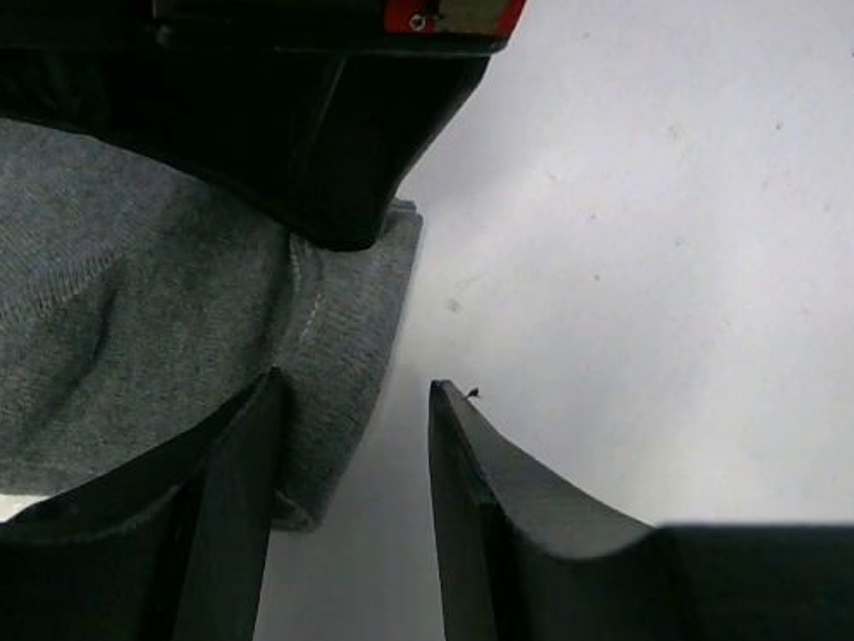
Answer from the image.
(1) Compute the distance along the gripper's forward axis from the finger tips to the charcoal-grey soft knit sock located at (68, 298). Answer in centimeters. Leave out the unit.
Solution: 1.6
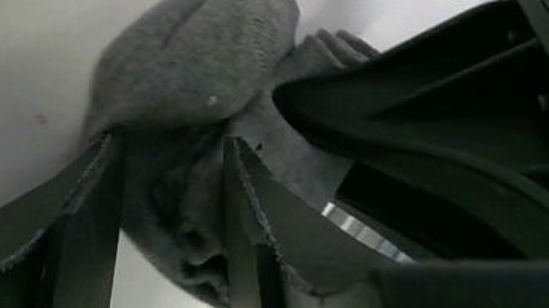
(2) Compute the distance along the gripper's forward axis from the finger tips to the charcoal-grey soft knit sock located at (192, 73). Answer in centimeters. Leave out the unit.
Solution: 1.8
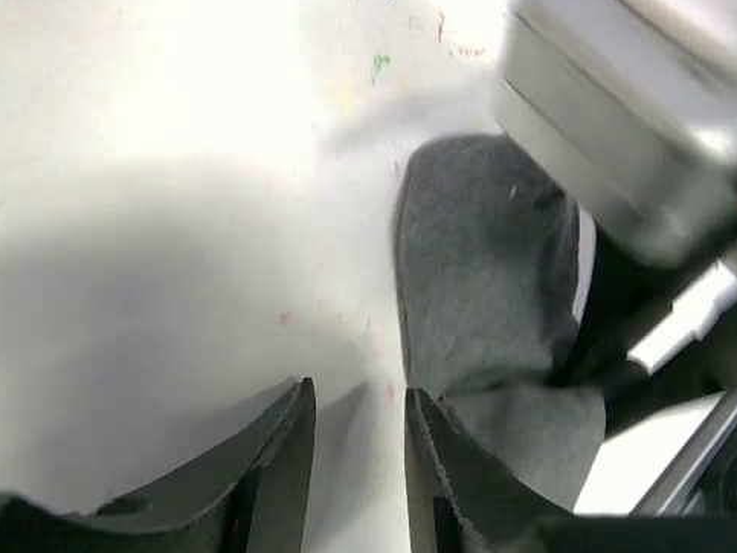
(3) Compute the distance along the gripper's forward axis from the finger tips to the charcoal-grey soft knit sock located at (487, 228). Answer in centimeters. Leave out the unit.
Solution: 7.0
